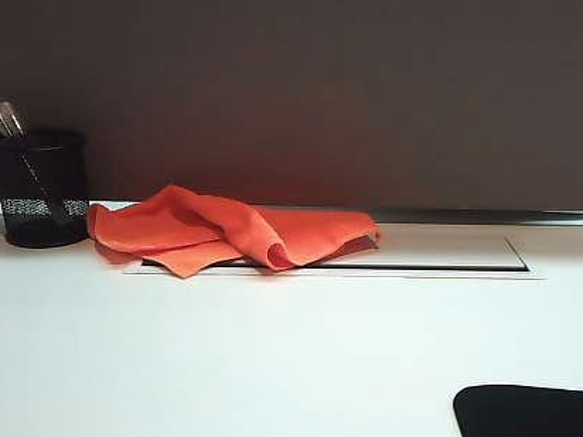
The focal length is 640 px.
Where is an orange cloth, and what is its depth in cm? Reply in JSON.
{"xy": [180, 229], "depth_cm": 65.6}
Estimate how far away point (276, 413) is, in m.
0.406
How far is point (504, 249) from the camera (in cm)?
68.0
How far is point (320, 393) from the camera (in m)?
0.427
